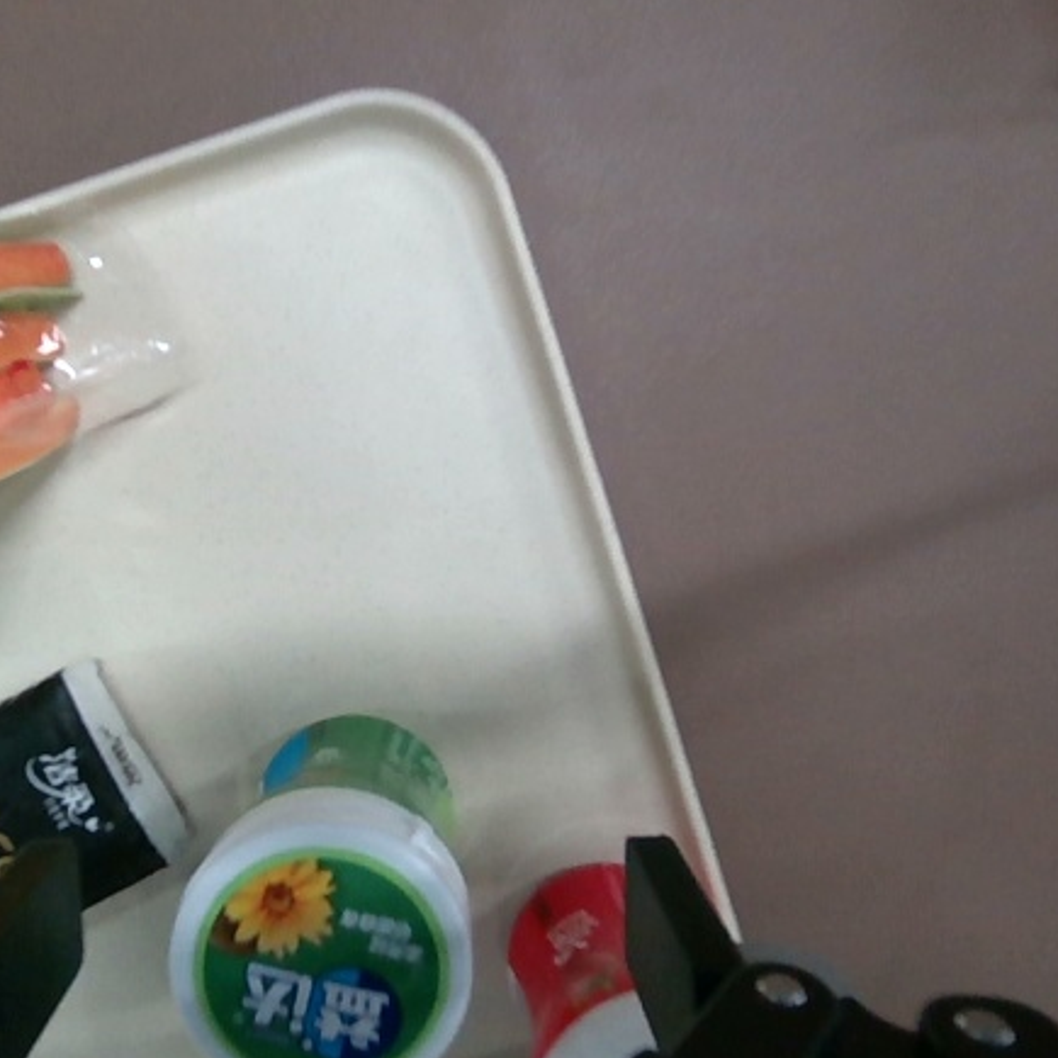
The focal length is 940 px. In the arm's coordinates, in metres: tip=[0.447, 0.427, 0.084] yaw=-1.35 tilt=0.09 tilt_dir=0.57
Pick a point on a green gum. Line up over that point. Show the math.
Green gum: at (324, 940)
Where the gripper would land: (367, 821)
Error right in the picture ~ -0.009 m
Error up in the picture ~ -0.020 m
Picture right, in the arm's axes = (cos(yaw), sin(yaw)) = (cos(-1.35), sin(-1.35)) = (0.219, -0.976)
Picture up, in the arm's axes = (-sin(yaw), cos(yaw)) = (0.976, 0.219)
Move = error right * picture right + error up * picture up = -0.009 * (0.219, -0.976) + (-0.020) * (0.976, 0.219) = (-0.021, 0.004) m
Target = tip + move = (0.447, 0.427) + (-0.021, 0.004) = (0.426, 0.431) m
Length of the move = sqrt((-0.021)**2 + 0.004**2) = 0.021 m
Lined up before the move (within 0.02 m)? 0.021 >= 0.02, so no
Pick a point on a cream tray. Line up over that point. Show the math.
Cream tray: at (363, 502)
Where the gripper would land: (367, 821)
Error right in the picture ~ -0.008 m
Error up in the picture ~ 0.056 m
Picture right, in the arm's axes = (cos(yaw), sin(yaw)) = (cos(-1.35), sin(-1.35)) = (0.219, -0.976)
Picture up, in the arm's axes = (-sin(yaw), cos(yaw)) = (0.976, 0.219)
Move = error right * picture right + error up * picture up = -0.008 * (0.219, -0.976) + 0.056 * (0.976, 0.219) = (0.053, 0.020) m
Target = tip + move = (0.447, 0.427) + (0.053, 0.020) = (0.500, 0.447) m
Length of the move = sqrt(0.053**2 + 0.020**2) = 0.057 m
Lined up before the move (within 0.02 m)? 0.057 >= 0.02, so no
